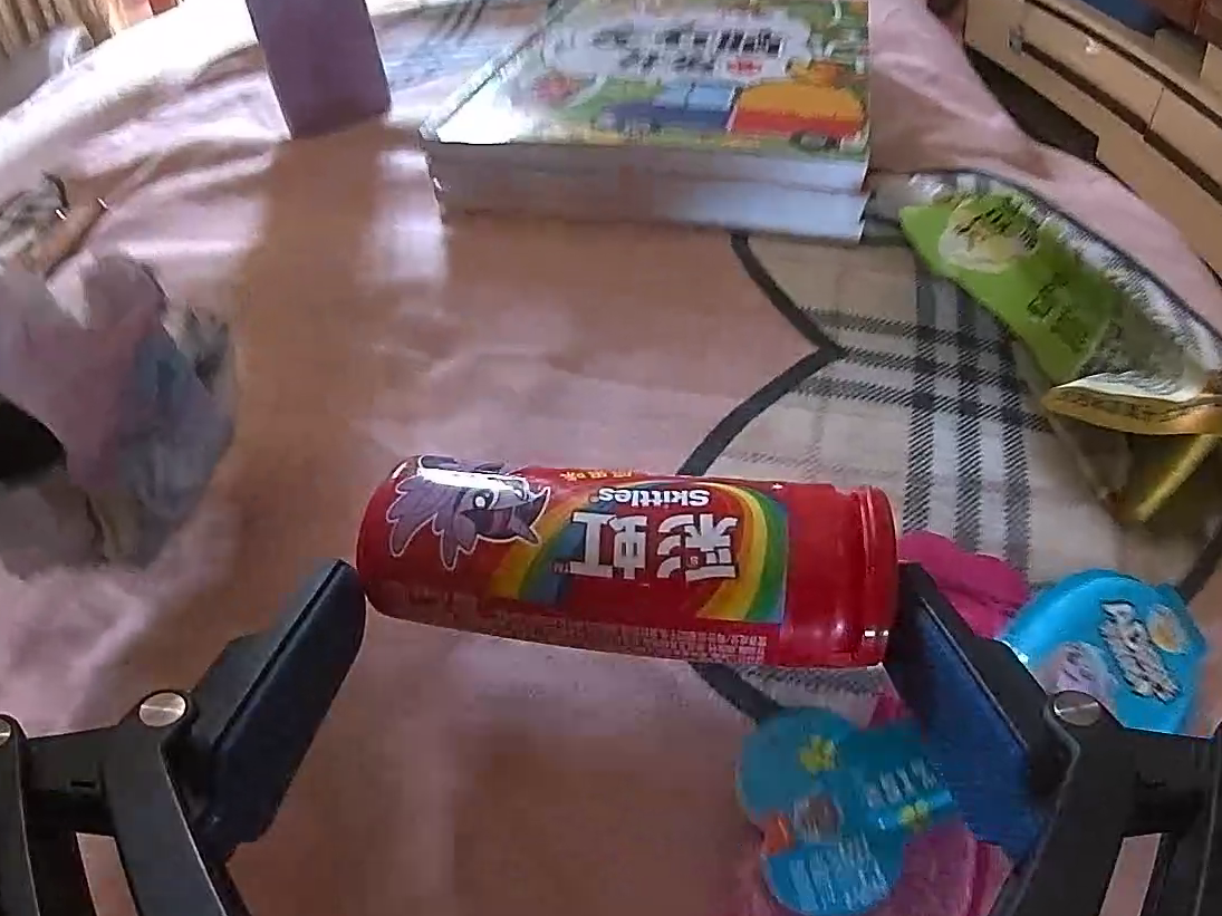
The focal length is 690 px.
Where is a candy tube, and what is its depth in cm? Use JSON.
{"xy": [634, 560], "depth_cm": 10.1}
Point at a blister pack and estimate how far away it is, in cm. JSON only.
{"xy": [857, 828], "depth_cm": 8.8}
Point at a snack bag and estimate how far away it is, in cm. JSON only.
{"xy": [1058, 304], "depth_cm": 15.0}
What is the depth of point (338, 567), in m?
0.103
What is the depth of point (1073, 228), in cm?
15.9
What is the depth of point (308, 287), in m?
0.234
